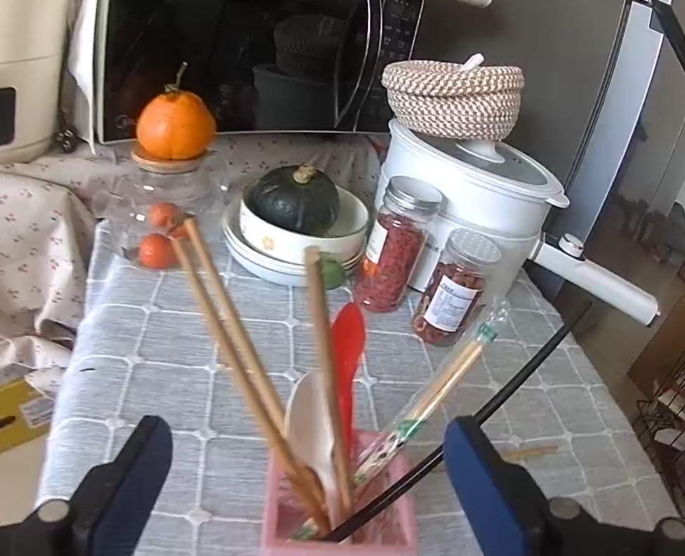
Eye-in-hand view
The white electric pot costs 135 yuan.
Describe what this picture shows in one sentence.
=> A table with a grey patterned cloth holds a pink container of chopsticks and spoons, with bowls, jars, a white pot, fruit and a microwave behind it, and two gripper fingers at the bottom edge.
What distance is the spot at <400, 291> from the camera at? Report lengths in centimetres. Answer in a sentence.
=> Along the camera's viewing axis, the spot at <400, 291> is 47.7 cm out.
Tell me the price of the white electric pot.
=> 135 yuan
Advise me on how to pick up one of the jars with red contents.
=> Grip it gently but firmly around its body and keep it upright.
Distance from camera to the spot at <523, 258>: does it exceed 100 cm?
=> No
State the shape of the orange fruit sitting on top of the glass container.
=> Round, slightly flattened
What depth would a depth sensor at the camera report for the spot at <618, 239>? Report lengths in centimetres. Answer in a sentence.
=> The spot at <618, 239> appears at a camera distance of 76.0 cm.
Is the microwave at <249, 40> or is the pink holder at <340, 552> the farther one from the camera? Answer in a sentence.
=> Of the microwave at <249, 40> and the pink holder at <340, 552>, the more distant from the viewpoint is the microwave.
